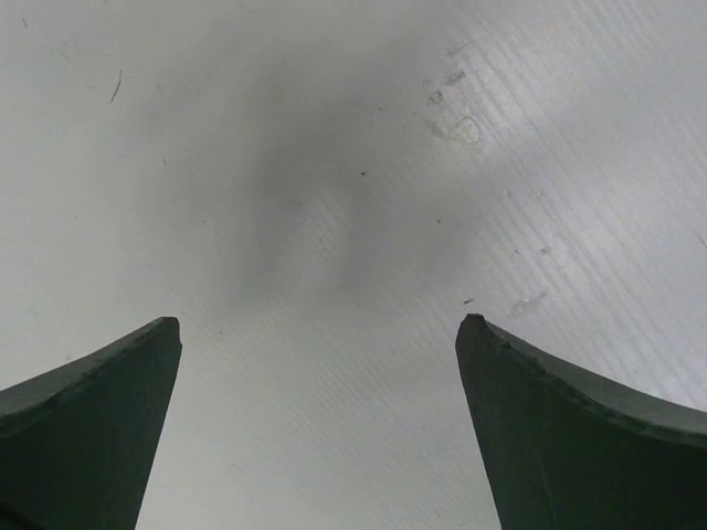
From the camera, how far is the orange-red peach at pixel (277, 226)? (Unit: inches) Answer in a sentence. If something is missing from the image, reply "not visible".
not visible
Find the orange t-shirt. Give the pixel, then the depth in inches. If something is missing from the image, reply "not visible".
not visible
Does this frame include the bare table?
Yes.
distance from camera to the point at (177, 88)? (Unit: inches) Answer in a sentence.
The distance between the lens and the point at (177, 88) is 7.7 in.
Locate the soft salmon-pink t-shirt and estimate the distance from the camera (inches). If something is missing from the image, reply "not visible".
not visible
